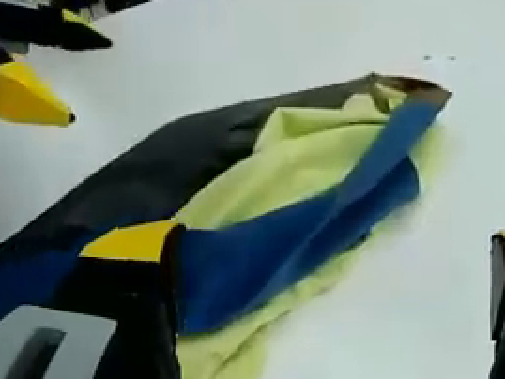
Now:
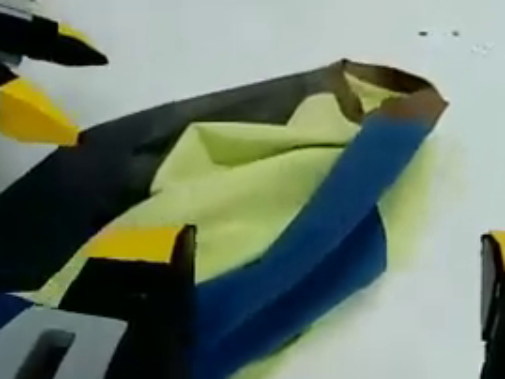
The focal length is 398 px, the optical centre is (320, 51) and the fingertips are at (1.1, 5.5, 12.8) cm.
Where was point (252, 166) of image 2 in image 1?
[312, 137]
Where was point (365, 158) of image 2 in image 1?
[392, 133]
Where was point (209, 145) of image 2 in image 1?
[286, 123]
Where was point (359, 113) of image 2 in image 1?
[387, 108]
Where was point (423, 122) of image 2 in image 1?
[433, 106]
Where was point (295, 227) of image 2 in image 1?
[338, 188]
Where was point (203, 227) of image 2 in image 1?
[274, 187]
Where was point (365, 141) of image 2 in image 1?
[393, 122]
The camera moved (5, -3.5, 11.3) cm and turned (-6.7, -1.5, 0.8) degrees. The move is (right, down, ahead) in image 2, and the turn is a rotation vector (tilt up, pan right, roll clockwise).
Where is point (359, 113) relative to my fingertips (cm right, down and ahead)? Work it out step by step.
Same point in image 1: (387, 108)
Lens distortion: small
Without the rotation = (387, 108) rotated by (6.7, 1.5, -0.8) degrees = (398, 60)
Shift in y = 60 - 113 = -53 px
Pixels from centre = 60 - 51 = 9 px
Depth = (focal length * move down - pixels from centre * move ahead) / shift = (398 * (-3.5) - 9 * 11.3) / (-53) = (-1393 - 101.7) / (-53) = -1494.7 / (-53) = 28.2 cm
Right of the camera = (x - centre x) * depth / focal length = (359 - 320) * 28.2 / 398 = 2.8 cm
Down from the camera = (y - centre y) * depth / focal length = (113 - 51) * 28.2 / 398 = 4.4 cm
From the fingertips = (right, down, depth) - fingertips = (2.8, 4.4, 28.2) - (1.1, 5.5, 12.8) = (1.7, -1.1, 15.4) cm
Between the fingers? no
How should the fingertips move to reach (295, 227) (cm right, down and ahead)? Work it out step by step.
Same point in image 1: (338, 188)
Lens distortion: too large to triangulate
Depth by eye ~ 17.3 cm
Right of the camera ~ -1.2 cm
Down from the camera ~ 8.3 cm
From the fingertips = (right, down, depth) - fingertips = (-1.2, 8.3, 17.3) - (1.1, 5.5, 12.8) = (-2.3, 2.8, 4.5) cm
Between the fingers? no
